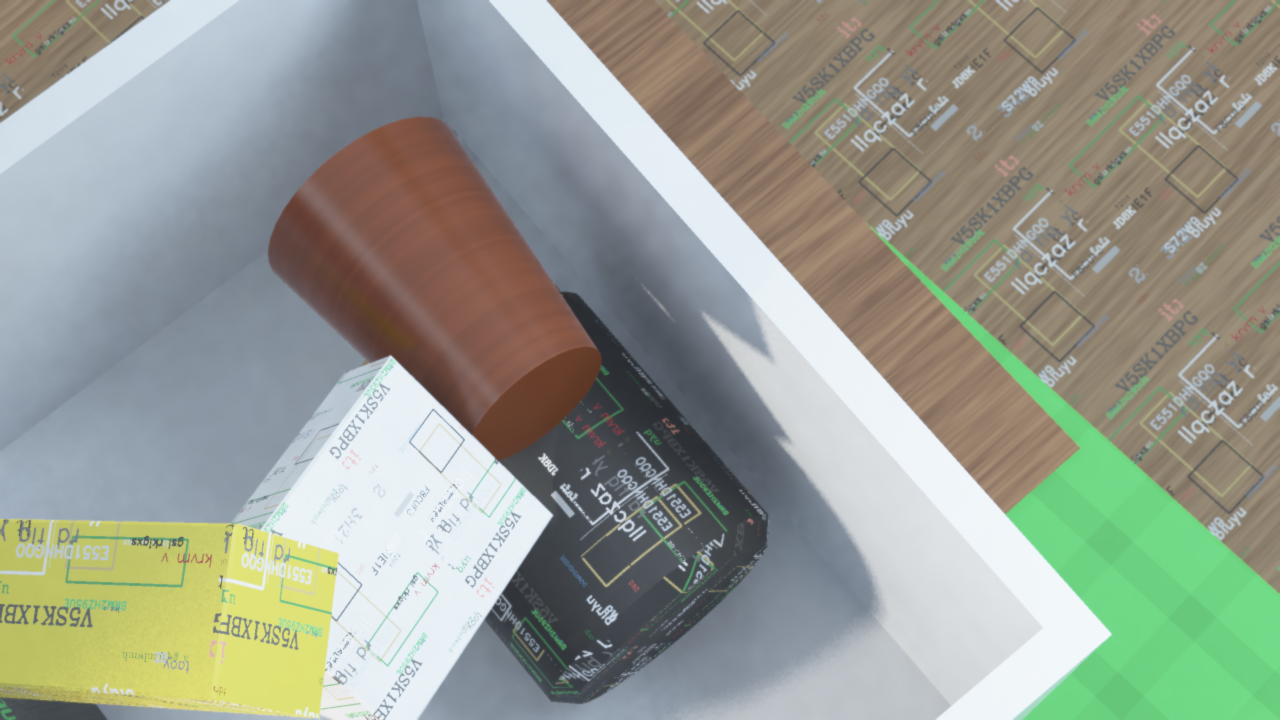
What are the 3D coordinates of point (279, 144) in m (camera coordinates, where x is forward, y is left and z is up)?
(0.747, 0.116, 0.069)

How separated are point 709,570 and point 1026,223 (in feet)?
3.52

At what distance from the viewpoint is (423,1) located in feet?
2.38

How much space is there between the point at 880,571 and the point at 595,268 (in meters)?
0.14

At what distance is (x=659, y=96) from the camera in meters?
0.83

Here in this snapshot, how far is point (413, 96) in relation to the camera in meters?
0.79

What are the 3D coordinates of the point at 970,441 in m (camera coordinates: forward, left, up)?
(0.790, -0.112, -0.028)

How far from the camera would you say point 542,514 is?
0.66 m

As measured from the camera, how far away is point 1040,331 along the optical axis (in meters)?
1.70

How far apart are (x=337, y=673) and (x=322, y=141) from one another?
223 millimetres

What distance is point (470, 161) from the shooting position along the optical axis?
683 millimetres

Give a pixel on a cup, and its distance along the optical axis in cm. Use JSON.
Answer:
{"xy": [436, 282], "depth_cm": 65.0}

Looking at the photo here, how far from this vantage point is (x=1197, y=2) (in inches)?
69.71

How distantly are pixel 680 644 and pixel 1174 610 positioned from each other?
6.50 inches

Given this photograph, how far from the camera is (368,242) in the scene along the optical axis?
655 millimetres

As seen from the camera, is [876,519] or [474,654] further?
[474,654]

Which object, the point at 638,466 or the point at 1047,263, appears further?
the point at 1047,263
